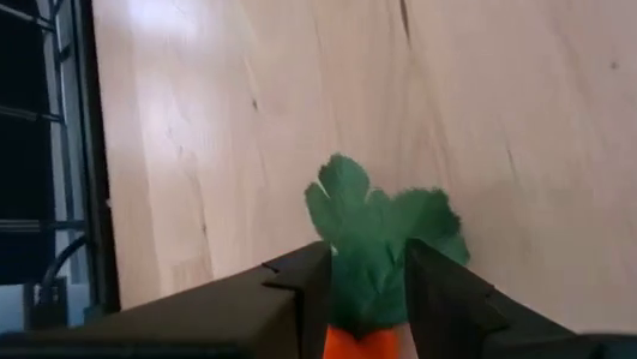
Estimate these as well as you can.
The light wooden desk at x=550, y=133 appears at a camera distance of 13.0 cm.
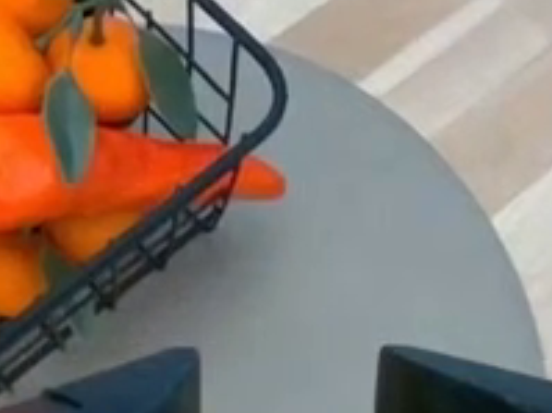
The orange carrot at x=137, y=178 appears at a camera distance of 32.7 cm.
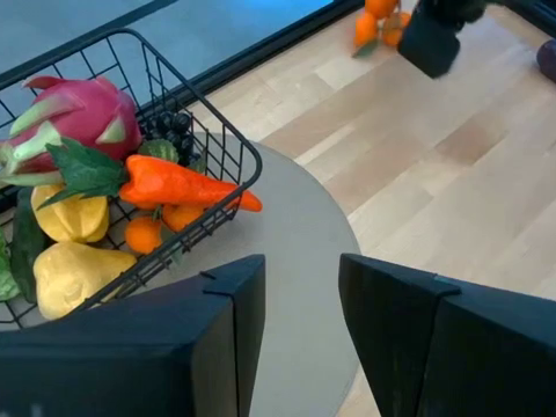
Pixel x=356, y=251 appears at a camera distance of 41.2 cm.
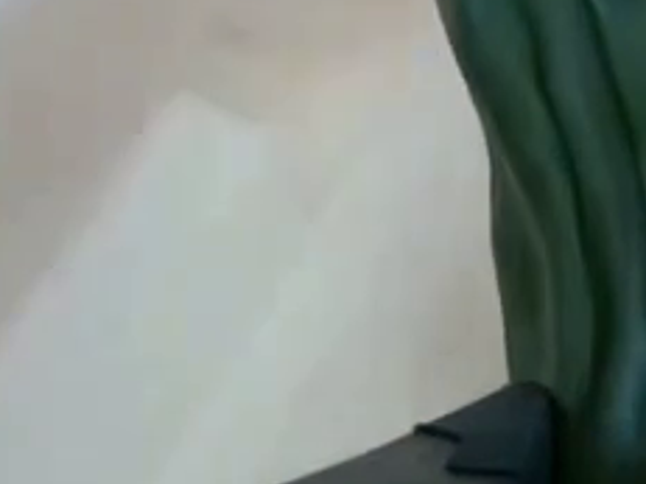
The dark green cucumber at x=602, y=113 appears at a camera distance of 10.1 cm.
